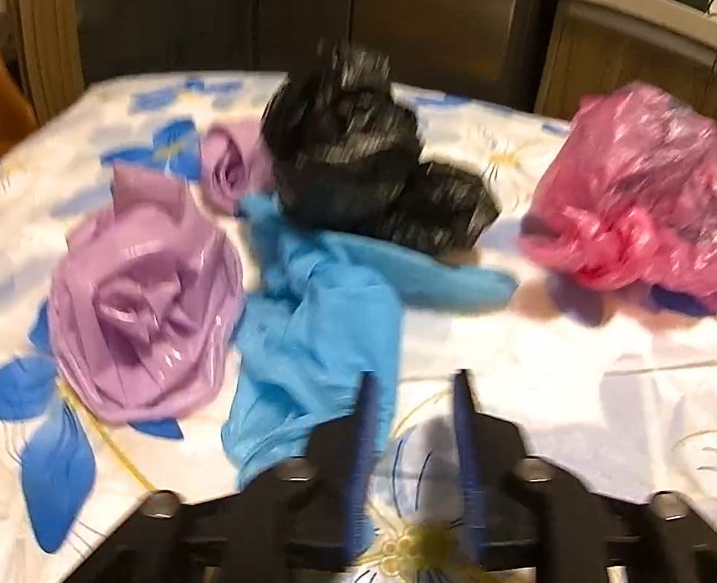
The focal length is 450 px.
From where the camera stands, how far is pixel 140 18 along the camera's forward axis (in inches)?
33.40

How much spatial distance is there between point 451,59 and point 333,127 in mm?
732

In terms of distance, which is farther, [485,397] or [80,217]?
[80,217]

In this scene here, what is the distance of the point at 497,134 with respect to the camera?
302mm

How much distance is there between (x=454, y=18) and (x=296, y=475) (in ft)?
2.711

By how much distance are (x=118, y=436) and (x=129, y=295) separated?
44 millimetres

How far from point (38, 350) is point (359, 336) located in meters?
0.125

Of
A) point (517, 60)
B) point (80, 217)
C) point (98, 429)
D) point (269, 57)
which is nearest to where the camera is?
point (98, 429)

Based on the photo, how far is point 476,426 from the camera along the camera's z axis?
95 mm

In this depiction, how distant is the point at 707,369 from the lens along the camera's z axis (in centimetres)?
14.7

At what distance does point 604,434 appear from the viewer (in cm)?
13.1

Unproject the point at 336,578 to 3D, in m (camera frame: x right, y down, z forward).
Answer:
(-0.008, 0.075, 0.100)

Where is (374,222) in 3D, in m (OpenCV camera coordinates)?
(0.006, -0.025, 0.162)

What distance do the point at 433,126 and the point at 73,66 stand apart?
0.927m

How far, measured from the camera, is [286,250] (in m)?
0.160

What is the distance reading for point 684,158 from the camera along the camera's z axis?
0.147 metres

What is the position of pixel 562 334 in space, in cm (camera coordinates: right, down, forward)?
(8.0, 1.8, 16.4)

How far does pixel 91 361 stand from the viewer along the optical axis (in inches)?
4.65

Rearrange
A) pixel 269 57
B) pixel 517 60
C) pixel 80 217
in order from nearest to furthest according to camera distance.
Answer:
pixel 80 217
pixel 517 60
pixel 269 57

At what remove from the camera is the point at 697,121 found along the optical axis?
150 mm

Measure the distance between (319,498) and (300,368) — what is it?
0.171 feet

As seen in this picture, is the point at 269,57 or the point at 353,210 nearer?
the point at 353,210

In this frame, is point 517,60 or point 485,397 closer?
point 485,397
